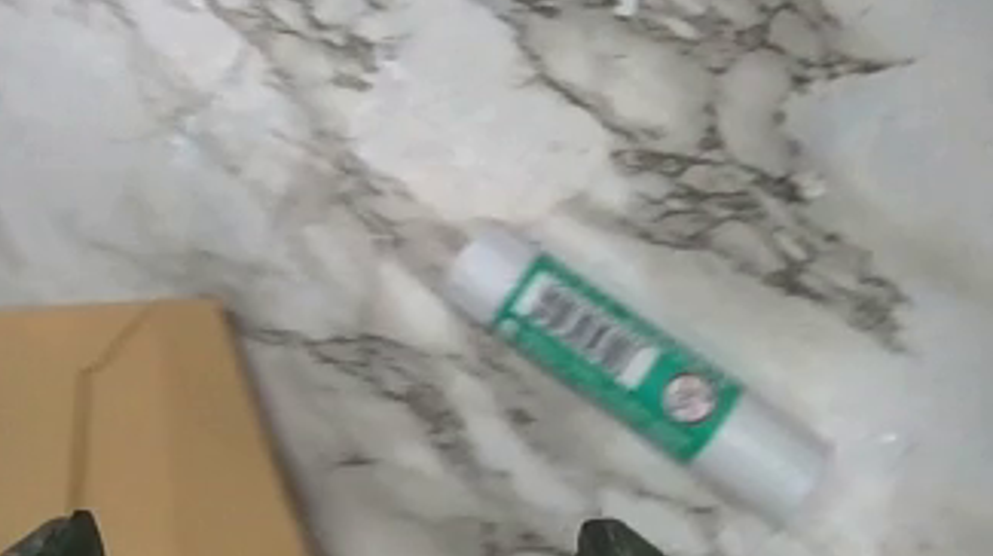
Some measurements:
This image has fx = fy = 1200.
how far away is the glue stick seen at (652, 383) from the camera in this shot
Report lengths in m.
0.229 meters

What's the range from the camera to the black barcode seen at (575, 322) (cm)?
23.2 centimeters

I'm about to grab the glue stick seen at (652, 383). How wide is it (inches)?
0.7 inches

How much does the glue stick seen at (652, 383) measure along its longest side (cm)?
8.1 centimeters

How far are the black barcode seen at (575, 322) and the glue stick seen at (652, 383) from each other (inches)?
0.7 inches

